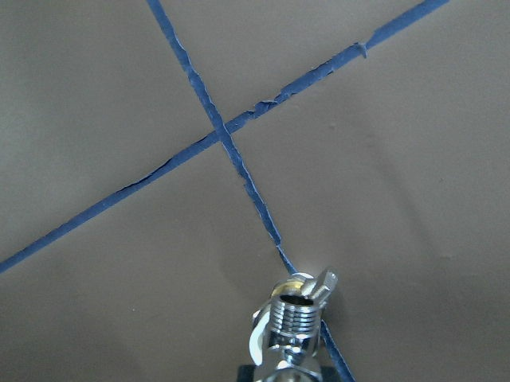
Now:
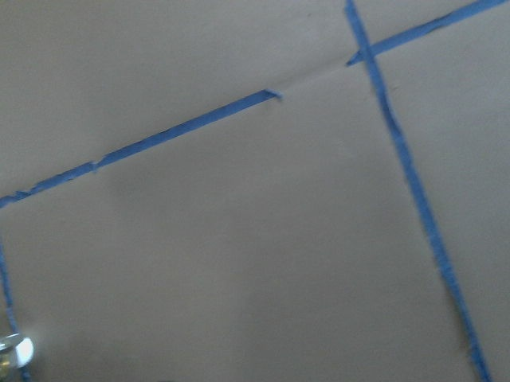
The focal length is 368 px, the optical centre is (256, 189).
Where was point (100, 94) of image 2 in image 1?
out of view
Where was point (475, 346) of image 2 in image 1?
out of view
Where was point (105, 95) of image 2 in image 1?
out of view
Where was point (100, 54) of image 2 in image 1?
out of view
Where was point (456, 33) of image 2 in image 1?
out of view
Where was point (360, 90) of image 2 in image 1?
out of view
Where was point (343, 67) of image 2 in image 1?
out of view
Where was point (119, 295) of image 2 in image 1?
out of view
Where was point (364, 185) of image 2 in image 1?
out of view
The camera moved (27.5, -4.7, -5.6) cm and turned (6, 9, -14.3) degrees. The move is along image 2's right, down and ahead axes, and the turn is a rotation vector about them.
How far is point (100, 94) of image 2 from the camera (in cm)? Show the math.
Match in image 1: out of view, so can't triangulate
Estimated depth ≈ 35.1 cm
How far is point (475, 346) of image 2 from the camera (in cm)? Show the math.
Match in image 1: out of view, so can't triangulate
Estimated depth ≈ 28.8 cm
